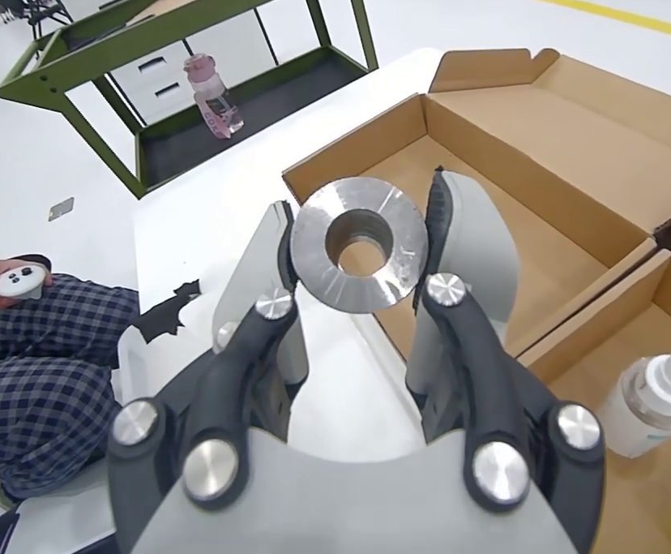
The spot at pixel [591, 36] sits 146.0 cm from the camera.
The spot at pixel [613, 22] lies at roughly 146.6 cm from the camera.
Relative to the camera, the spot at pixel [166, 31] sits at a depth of 66.8 cm.
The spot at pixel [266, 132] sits 64.2 cm from the camera.
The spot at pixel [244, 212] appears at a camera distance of 55.1 cm.
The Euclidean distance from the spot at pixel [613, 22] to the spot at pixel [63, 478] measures 237.6 cm.
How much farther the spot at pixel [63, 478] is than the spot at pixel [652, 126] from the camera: 24.0 cm.
